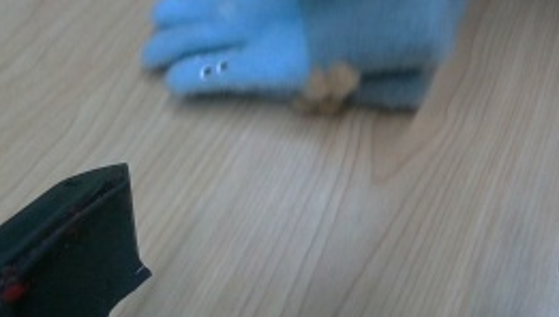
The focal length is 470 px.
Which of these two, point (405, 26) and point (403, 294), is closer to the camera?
point (403, 294)

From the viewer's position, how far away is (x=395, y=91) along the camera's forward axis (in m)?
0.16

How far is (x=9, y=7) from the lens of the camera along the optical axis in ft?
0.90

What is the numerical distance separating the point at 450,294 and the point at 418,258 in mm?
13

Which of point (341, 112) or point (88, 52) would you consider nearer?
point (341, 112)

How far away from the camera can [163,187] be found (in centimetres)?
16.7

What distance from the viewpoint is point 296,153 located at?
164 mm

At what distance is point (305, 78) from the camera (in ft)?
0.54

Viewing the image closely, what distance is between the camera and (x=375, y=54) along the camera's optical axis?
6.08 inches

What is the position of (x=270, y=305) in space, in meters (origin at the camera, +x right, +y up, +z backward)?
(-0.002, -0.042, -0.132)

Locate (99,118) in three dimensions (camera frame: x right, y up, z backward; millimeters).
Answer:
(-74, 16, -197)

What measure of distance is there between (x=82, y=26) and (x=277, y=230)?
16.6 centimetres

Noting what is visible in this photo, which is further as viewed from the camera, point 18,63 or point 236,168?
point 18,63

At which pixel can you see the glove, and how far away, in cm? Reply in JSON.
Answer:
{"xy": [313, 26], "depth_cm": 16.8}

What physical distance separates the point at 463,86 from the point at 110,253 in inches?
5.40

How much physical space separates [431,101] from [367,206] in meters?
0.05

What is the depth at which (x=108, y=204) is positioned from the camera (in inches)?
3.07

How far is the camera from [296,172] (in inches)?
6.23
